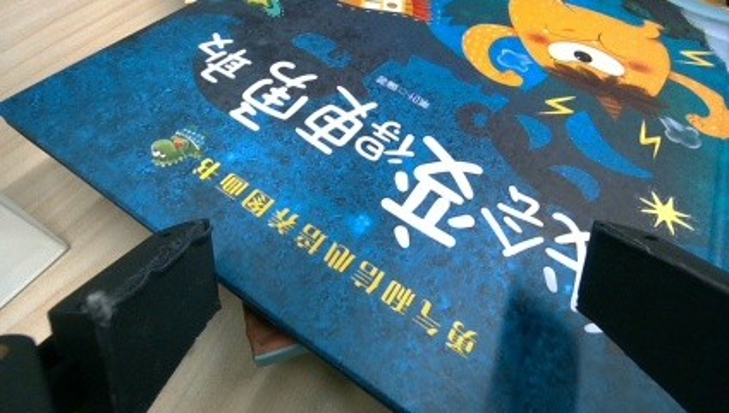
(1) distance the surface at (x=549, y=119) and the blue book at (x=387, y=172)
Solution: approximately 7.3 cm
(2) How far away from the viewer does the blue book at (x=387, y=172) sit?
Solution: approximately 10.8 cm
(3) In this picture, how far from the camera is the surface at (x=334, y=386)?
Solution: approximately 12.3 cm
(4) Could you estimate how far the surface at (x=477, y=374) is from the camera?
Solution: approximately 8.0 cm
